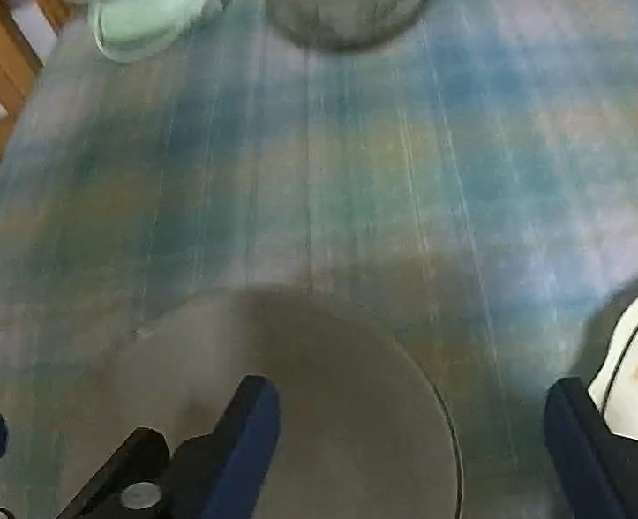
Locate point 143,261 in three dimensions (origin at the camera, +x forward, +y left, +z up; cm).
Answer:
(29.7, 10.0, -0.2)

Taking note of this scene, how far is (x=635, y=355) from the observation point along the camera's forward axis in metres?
0.175

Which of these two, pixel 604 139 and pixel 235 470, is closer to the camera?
pixel 235 470

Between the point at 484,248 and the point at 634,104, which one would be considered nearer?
the point at 484,248

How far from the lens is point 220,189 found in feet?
1.017

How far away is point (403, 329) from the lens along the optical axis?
245mm

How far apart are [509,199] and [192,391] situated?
18.1cm

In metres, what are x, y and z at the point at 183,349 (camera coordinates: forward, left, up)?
(0.182, 0.047, -0.030)

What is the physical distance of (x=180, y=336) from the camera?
18.3 cm

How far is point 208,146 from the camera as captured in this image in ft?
1.081

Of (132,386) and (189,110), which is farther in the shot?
(189,110)

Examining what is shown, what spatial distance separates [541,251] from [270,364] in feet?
0.485

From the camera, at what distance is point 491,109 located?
0.972 feet

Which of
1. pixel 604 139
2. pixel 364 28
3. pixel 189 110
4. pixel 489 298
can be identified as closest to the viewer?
pixel 489 298

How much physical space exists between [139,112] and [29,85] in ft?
1.413

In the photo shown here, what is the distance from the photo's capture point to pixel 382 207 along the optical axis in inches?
10.99

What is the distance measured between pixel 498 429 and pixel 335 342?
9.6 cm

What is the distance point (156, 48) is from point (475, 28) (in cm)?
24.2

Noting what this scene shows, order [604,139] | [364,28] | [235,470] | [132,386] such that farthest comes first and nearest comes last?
[364,28] > [604,139] > [132,386] > [235,470]

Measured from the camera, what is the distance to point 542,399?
21.4cm

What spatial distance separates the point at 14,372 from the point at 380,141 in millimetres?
255

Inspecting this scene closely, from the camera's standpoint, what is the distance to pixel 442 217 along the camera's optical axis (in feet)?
0.879

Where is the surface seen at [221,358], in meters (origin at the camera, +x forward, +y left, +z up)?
(0.179, 0.033, -0.033)
